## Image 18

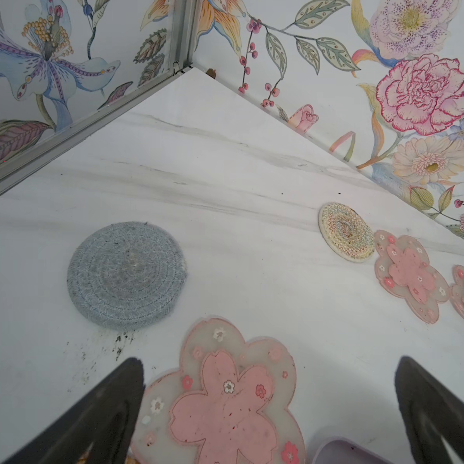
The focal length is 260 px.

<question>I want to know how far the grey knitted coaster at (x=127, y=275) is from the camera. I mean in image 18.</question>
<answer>About 26.2 cm from the camera.</answer>
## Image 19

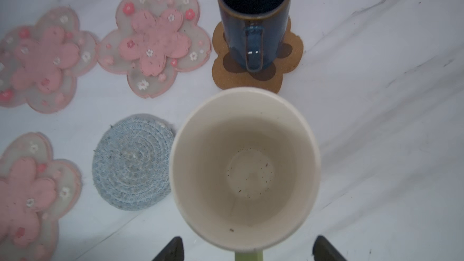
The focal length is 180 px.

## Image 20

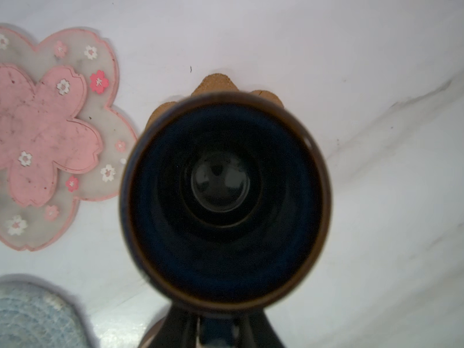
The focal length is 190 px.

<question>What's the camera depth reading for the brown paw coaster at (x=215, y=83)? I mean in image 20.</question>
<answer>It's about 14.1 cm away.</answer>
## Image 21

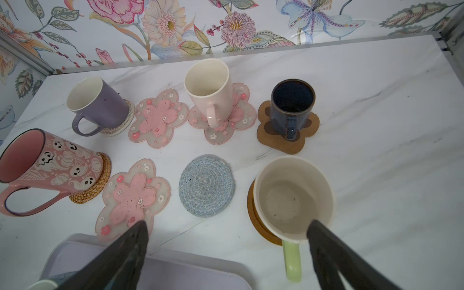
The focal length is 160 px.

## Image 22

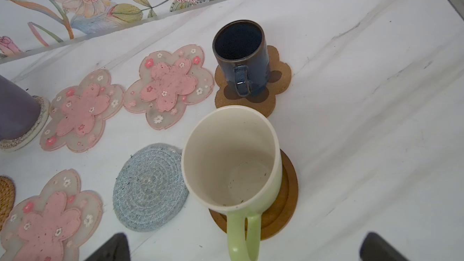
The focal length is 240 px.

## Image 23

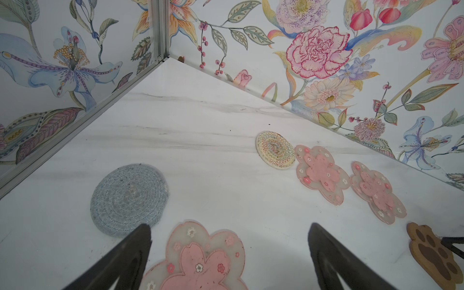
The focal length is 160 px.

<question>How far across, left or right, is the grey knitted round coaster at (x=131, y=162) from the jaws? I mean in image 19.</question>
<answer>13.4 cm to the left.</answer>
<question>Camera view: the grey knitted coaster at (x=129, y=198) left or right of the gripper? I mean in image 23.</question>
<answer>Left, I think.</answer>
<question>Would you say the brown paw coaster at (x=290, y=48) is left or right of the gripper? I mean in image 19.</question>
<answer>Easy: right.</answer>
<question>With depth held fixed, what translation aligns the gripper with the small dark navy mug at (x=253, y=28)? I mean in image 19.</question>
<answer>0.8 cm to the right and 10.2 cm up in the gripper's frame.</answer>
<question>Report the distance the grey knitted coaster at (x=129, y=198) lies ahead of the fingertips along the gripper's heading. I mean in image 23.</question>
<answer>Close to 13.2 cm.</answer>
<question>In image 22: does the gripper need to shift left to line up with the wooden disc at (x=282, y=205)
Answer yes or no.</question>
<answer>no</answer>
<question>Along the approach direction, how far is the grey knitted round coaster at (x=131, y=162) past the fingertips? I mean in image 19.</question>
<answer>Around 11.9 cm forward.</answer>
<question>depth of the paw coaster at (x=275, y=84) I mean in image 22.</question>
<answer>Depth: 33.7 cm.</answer>
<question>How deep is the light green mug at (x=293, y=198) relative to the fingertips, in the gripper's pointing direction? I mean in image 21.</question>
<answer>Something like 12.6 cm.</answer>
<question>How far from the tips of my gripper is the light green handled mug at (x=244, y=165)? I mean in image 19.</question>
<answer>That's about 10.3 cm.</answer>
